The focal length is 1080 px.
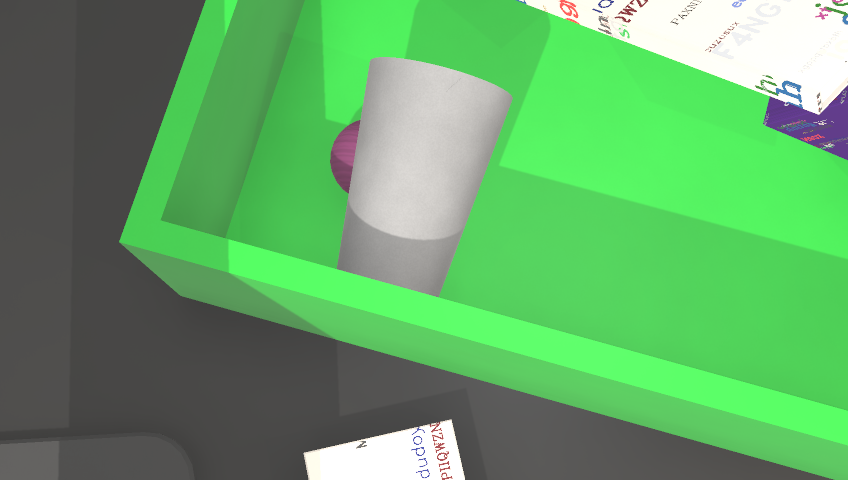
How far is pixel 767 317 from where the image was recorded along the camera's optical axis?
56.5cm

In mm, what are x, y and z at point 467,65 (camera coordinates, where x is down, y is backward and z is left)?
(-96, -598, -24)

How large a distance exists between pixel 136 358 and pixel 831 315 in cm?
36.3

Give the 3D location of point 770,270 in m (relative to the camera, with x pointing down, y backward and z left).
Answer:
(0.016, -0.571, -0.183)

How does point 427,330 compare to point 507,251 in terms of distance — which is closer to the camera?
point 427,330

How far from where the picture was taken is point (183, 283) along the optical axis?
0.521m

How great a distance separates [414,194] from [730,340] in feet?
0.637

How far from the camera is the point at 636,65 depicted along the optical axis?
599 mm

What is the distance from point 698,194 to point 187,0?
0.995ft

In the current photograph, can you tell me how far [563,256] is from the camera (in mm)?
573

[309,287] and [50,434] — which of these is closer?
[309,287]

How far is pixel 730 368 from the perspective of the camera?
0.559 meters

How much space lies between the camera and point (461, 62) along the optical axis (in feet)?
1.965

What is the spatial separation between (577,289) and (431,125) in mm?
138

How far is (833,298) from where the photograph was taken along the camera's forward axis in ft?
1.864

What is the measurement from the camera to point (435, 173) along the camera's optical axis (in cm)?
48.7

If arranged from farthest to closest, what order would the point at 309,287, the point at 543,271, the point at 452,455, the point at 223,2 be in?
the point at 543,271 → the point at 452,455 → the point at 223,2 → the point at 309,287
